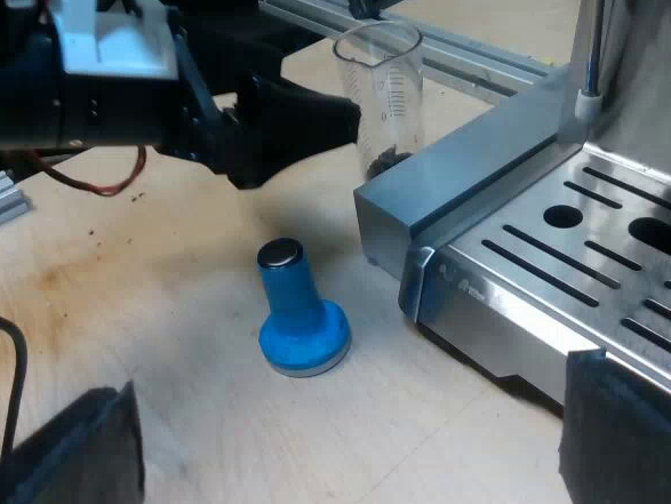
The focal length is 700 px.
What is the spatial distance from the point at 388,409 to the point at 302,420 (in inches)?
1.73

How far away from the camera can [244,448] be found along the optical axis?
34.6 centimetres

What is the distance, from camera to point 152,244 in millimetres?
487

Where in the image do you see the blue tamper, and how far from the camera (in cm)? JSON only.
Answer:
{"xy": [301, 317], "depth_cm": 36.3}

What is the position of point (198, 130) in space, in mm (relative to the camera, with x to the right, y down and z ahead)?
(-61, -54, 313)

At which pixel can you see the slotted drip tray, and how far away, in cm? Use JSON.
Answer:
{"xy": [600, 242], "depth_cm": 33.6}

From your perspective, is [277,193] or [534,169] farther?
[277,193]

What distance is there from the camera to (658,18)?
12.86 inches

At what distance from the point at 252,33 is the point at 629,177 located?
1.05 m

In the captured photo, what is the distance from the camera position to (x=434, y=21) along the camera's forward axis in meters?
0.68

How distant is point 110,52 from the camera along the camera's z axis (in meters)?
0.29

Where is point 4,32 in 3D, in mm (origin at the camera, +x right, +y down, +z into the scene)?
(-121, -80, 260)

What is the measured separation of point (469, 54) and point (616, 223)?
26.1 centimetres

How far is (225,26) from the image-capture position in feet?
4.42

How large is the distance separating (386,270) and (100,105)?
0.20 meters

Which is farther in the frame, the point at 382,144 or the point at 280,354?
the point at 382,144

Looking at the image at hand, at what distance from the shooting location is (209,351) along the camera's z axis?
1.313 feet

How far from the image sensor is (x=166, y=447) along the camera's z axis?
354mm

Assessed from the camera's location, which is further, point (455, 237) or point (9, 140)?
point (455, 237)

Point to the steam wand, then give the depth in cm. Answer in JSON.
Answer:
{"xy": [593, 64], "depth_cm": 35.8}
